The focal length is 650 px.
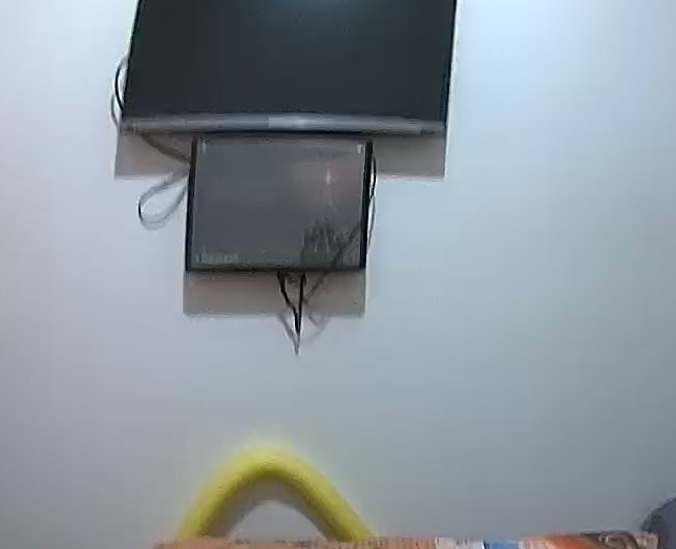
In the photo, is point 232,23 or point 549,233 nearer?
point 232,23

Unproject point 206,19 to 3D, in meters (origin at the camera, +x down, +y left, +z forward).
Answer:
(-0.586, 0.326, 1.385)

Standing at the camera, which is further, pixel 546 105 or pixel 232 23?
pixel 546 105

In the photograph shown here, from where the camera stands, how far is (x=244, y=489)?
56.73 inches

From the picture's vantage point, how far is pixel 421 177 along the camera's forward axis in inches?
59.03

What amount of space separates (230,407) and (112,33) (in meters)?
0.952

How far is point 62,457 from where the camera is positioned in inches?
56.52

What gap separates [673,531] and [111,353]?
4.794 feet

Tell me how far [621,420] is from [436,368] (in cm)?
53.3

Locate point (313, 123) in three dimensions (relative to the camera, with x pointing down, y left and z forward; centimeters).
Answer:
(-33.2, 6.5, 140.2)

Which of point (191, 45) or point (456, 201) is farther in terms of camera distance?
point (456, 201)

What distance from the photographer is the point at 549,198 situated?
1521 mm

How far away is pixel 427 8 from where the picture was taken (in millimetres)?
1424

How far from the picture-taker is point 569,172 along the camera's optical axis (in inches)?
59.96

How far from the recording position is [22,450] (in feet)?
4.673

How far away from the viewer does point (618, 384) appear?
5.064 ft

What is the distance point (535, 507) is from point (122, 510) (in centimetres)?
106.2
